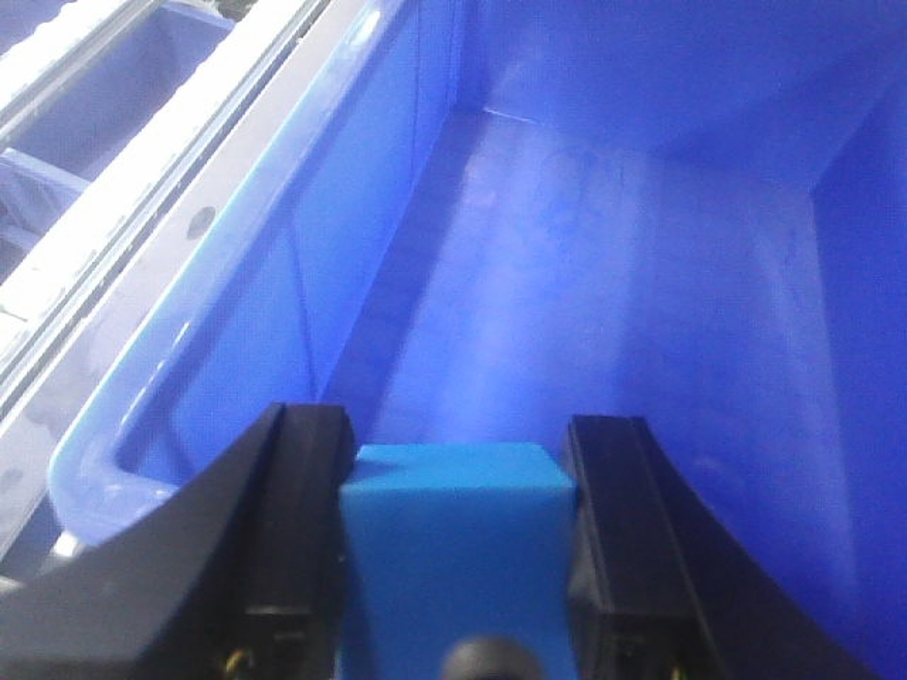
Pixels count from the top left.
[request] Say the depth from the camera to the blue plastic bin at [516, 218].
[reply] Maybe 52.4 centimeters.
